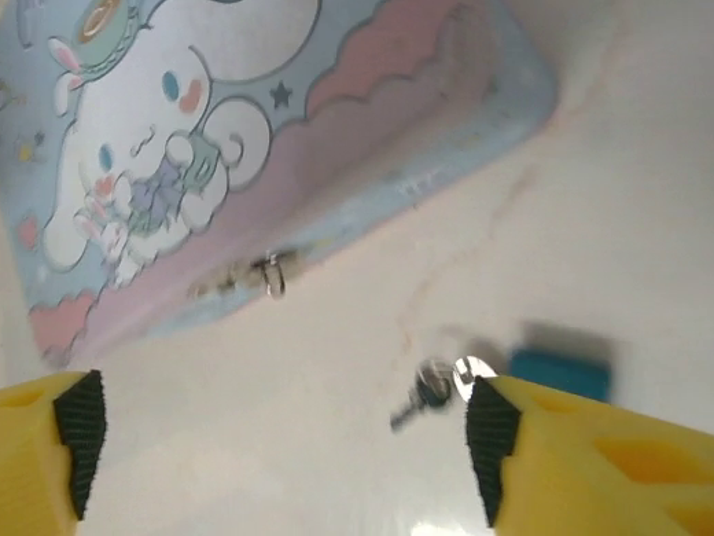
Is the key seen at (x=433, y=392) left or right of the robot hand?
I'd say right.
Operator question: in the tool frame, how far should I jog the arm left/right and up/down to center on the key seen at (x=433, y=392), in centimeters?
Go 4.8 cm to the right and 5.9 cm down.
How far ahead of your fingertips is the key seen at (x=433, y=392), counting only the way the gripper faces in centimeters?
Still 5.9 cm.
